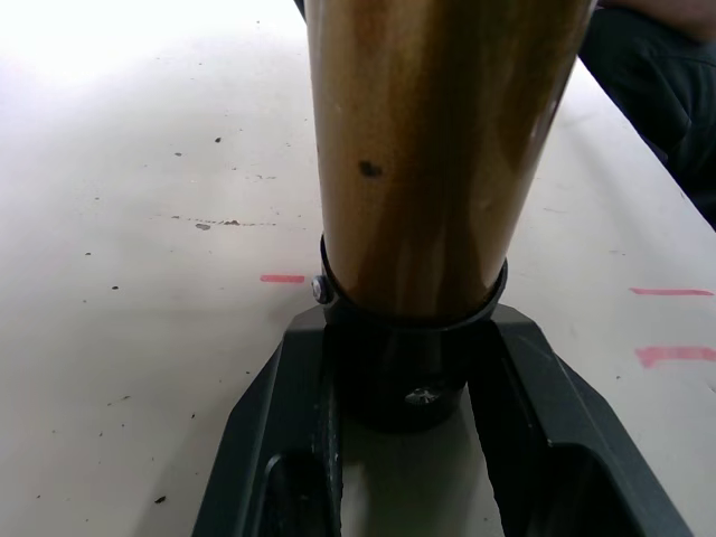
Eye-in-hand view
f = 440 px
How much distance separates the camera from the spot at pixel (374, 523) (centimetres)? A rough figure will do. 8
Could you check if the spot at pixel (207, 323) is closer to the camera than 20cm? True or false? True.
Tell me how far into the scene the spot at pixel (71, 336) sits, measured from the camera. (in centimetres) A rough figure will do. 10
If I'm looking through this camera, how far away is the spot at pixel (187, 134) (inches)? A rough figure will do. 6
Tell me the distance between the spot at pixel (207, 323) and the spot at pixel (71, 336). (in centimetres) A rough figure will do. 3
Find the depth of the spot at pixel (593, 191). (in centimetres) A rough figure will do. 16
